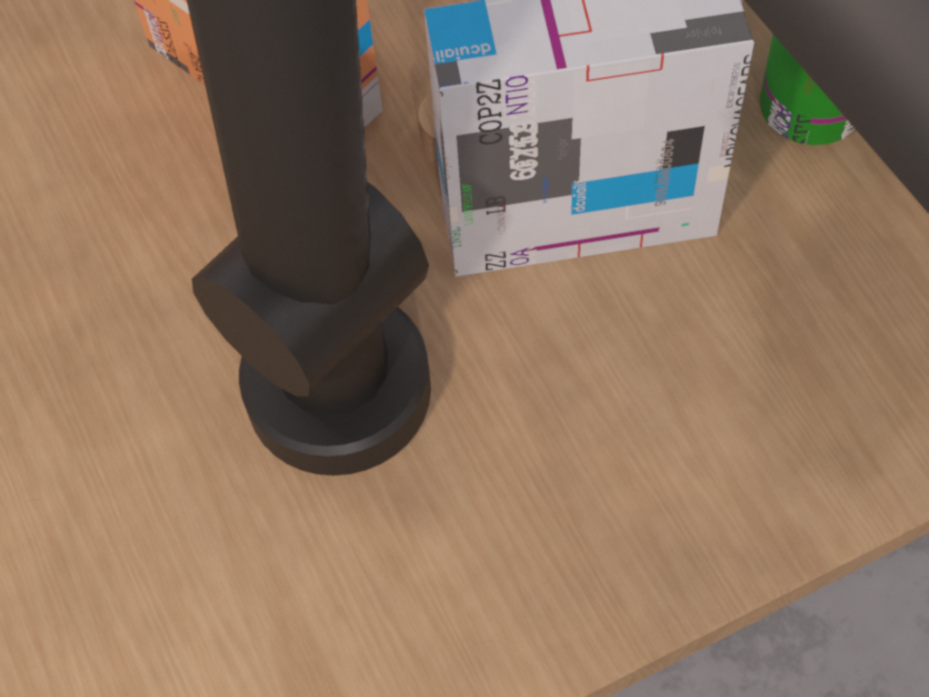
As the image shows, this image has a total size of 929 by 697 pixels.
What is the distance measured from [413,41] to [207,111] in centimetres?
14.3

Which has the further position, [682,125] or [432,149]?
[432,149]

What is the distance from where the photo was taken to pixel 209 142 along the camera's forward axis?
99.0 cm

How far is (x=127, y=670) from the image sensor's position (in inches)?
32.52

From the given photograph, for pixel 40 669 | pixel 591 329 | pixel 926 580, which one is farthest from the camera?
pixel 926 580

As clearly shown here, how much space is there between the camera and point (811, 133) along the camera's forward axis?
3.128 feet

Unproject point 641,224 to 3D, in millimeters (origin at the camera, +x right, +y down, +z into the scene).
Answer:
(105, -73, 916)

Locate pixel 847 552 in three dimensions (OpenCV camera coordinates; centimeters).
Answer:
(20.9, 11.1, 84.2)

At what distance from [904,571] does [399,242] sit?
3.249ft

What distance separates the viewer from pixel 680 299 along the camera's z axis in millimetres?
921

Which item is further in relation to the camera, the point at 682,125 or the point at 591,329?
the point at 591,329

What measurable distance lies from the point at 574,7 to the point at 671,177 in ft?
0.422

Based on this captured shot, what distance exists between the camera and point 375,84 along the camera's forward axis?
3.178ft

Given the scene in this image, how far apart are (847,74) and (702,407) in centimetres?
56.1

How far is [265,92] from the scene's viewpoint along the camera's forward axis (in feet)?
1.912

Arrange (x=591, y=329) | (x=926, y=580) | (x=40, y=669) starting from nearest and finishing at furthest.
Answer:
(x=40, y=669) < (x=591, y=329) < (x=926, y=580)

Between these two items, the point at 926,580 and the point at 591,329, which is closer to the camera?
the point at 591,329

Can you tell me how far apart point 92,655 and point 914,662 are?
0.970m

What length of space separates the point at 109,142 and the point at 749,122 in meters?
0.410

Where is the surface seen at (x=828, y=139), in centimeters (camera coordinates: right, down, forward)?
(22.6, -13.0, 95.9)

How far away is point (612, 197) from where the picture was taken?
88.6cm

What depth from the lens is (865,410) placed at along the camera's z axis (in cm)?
88.2

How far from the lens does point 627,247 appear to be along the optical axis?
936mm
